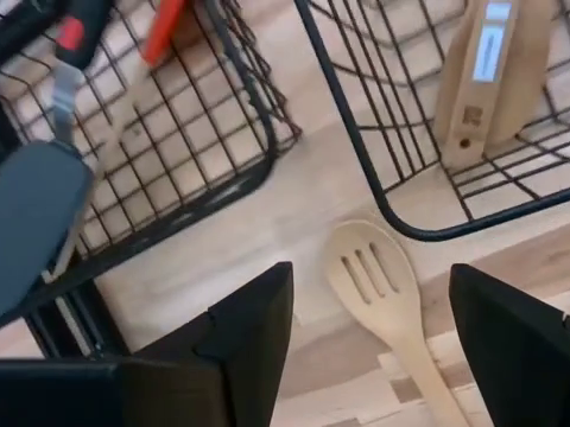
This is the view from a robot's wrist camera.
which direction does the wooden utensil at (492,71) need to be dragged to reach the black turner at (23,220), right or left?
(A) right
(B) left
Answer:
B
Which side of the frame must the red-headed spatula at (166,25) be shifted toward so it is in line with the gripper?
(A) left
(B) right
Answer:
B
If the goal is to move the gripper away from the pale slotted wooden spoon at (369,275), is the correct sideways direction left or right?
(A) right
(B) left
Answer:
B
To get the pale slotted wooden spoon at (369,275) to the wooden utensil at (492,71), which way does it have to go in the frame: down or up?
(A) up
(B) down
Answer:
A
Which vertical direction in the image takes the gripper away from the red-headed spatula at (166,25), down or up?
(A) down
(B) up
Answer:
A
